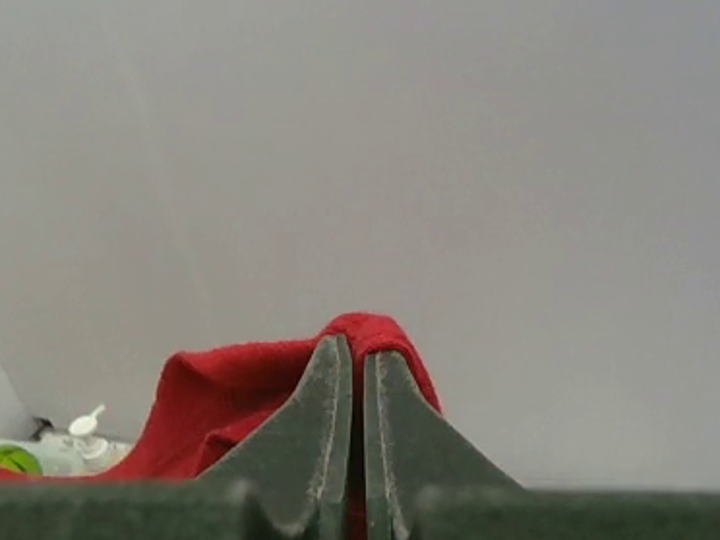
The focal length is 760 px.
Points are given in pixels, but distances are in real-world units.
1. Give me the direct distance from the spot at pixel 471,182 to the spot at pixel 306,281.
22.9 cm
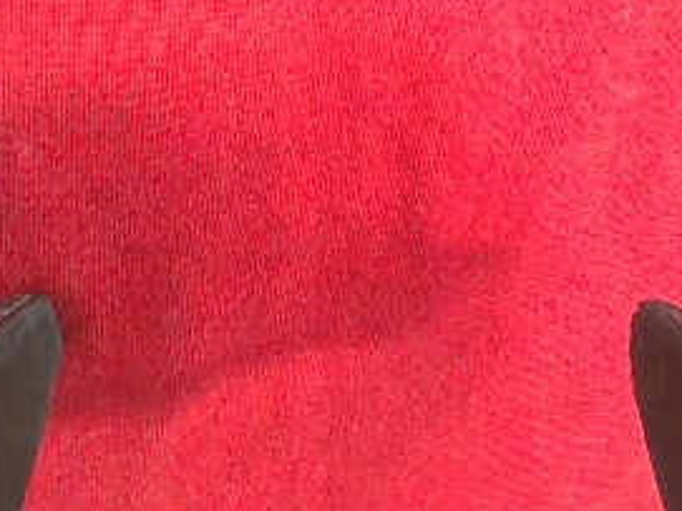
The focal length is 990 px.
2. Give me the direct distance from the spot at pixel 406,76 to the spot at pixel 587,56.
3.2 cm
